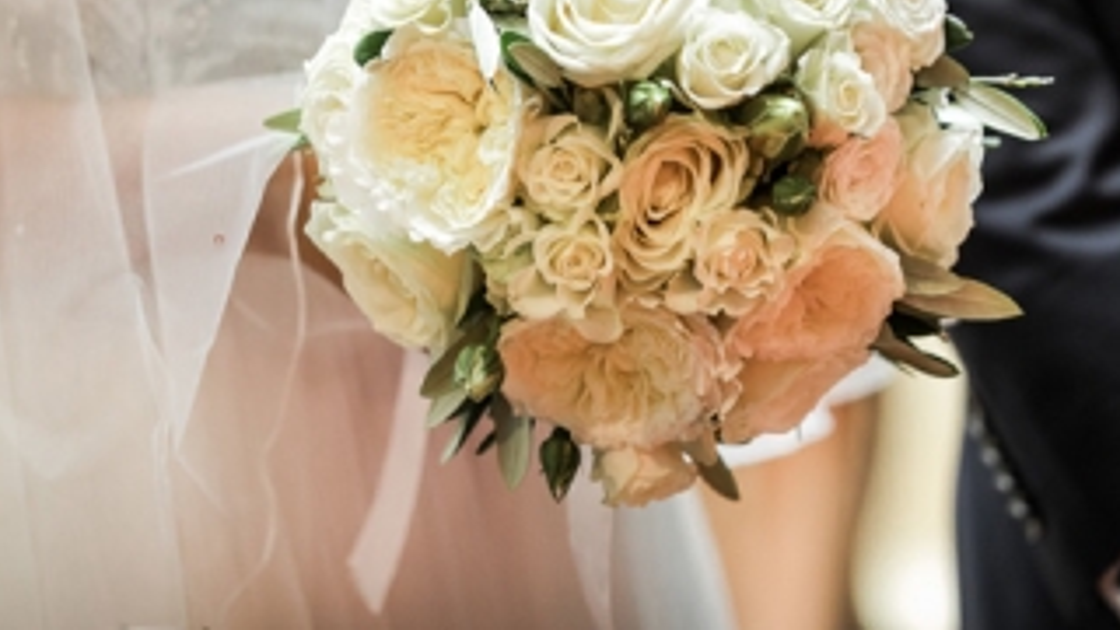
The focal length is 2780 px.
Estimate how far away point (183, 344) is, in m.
1.098
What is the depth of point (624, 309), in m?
0.950
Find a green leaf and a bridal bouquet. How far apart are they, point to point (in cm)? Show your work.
Green leaf: pixel (967, 302), depth ≈ 99.2 cm
Bridal bouquet: pixel (645, 127), depth ≈ 93.8 cm
Difference in the image plane ≈ 13.5 cm
Depth difference = 99.2 − 93.8 = 5.4 cm
Total distance = √(difference in the image plane² + depth difference²) = √(13.5² + 5.4²) = 14.5 cm
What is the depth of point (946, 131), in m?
0.987
